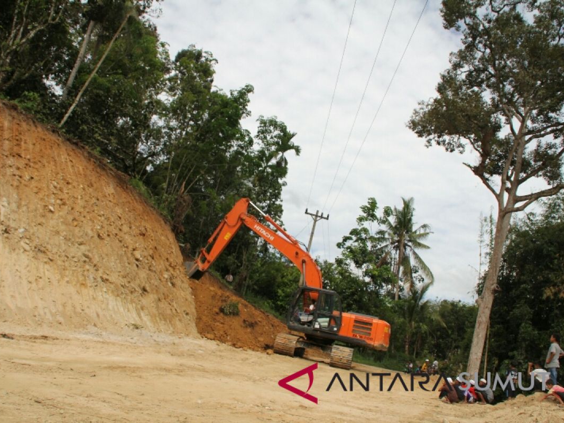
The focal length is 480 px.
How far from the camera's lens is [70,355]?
25.6ft

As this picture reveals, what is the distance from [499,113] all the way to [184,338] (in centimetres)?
1454

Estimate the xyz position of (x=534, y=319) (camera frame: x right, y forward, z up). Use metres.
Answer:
(9.48, 17.98, -4.06)

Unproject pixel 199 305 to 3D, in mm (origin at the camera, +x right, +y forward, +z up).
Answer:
(-2985, 17405, -3398)

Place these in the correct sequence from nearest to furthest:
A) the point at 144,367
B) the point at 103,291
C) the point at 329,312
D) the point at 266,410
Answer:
the point at 266,410 → the point at 144,367 → the point at 103,291 → the point at 329,312

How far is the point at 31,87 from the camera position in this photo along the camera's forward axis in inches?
793

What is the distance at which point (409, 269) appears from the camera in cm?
3573

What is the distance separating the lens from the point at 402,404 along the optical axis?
9.07 meters

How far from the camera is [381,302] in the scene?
3103 cm

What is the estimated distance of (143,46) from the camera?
26.0 metres

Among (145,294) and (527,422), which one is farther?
(145,294)

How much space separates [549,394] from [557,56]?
13.6 meters

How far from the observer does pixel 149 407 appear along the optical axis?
521cm

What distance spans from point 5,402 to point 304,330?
11739 millimetres

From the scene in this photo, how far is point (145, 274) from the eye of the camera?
15209 millimetres

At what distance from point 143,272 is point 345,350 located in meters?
6.87

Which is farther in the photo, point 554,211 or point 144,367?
point 554,211

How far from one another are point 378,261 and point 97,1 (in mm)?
24531

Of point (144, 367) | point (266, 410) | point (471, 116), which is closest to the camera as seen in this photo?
point (266, 410)

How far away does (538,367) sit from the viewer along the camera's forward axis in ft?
39.6

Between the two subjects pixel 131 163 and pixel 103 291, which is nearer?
pixel 103 291

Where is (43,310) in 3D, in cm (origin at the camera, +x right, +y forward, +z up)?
(-500, 1011, -207)

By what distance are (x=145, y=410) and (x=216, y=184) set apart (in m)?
26.5
